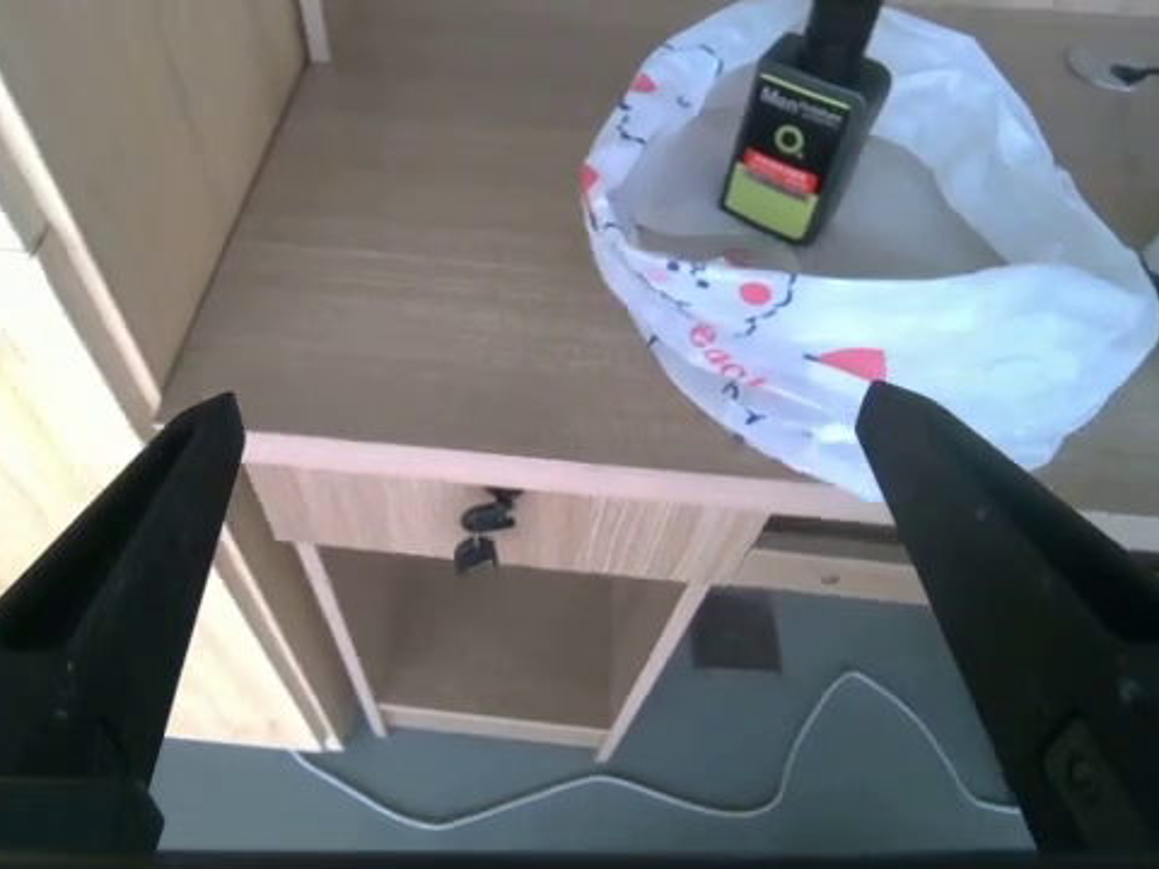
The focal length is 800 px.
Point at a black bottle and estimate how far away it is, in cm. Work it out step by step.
Position in the image: (819, 85)
Edges: (754, 85), (869, 137)
Size in the image = sqrt((869 - 754)^2 + (137 - 85)^2) = 126 px
True size ≈ 6.4 cm
Distance from the camera = focal length * true size / size in the image = 800 * 6.4 / 126 = 40.6 cm
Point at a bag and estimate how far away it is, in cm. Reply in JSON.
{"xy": [969, 293], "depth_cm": 28.7}
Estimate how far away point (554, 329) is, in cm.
43.8
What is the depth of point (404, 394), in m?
0.411
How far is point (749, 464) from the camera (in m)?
0.389
